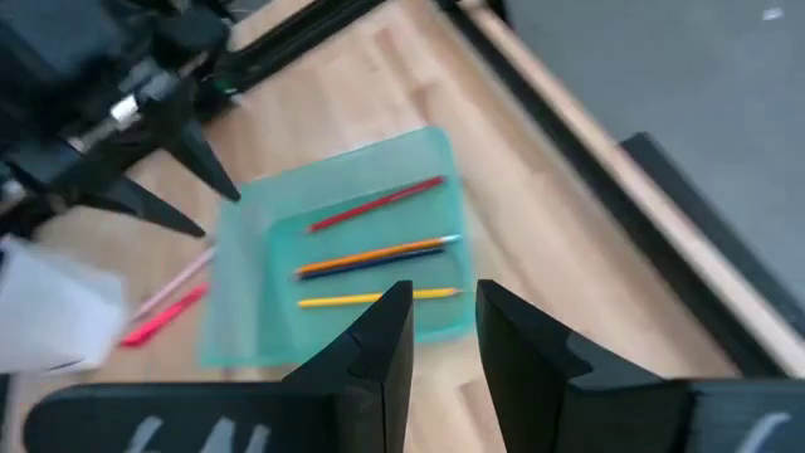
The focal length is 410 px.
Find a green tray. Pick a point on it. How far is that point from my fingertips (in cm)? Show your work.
Where the fingertips would meet: pixel (450, 297), depth ≈ 10.9 cm
Green tray: pixel (260, 332), depth ≈ 43.1 cm
Forward = object depth - fingertip depth = 43.1 - 10.9 = 32.2 cm
Right of the fingertips ≈ -16.9 cm
Down from the fingertips ≈ 9.2 cm
Straight-line distance = sqrt(forward^2 + right^2 + down^2) = sqrt(32.2^2 + (-16.9)^2 + 9.2^2) = 37.5 cm
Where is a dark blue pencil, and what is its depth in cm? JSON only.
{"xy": [432, 251], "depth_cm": 40.1}
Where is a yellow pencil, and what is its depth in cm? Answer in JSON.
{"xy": [434, 293], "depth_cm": 38.1}
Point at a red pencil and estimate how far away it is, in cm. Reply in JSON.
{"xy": [434, 181], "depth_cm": 43.5}
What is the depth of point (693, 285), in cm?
30.1
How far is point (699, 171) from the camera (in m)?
1.19
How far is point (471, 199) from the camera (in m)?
0.41
